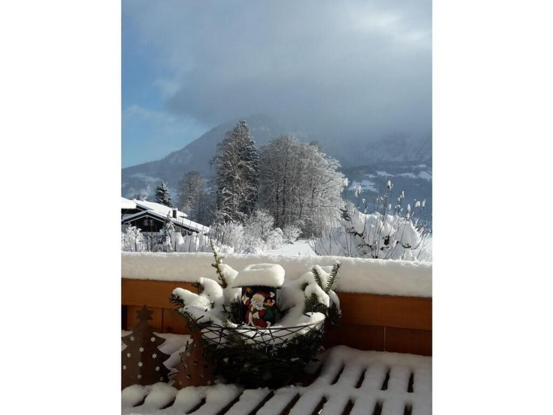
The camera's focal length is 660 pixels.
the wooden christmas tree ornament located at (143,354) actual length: 0.20 m
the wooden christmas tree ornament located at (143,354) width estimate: 0.12 m
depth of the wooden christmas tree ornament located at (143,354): 1.66 m
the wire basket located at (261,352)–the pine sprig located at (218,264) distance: 0.35 m
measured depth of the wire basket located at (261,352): 1.61 m
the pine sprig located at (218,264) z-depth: 1.87 m
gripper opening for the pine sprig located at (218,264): 0.03 m
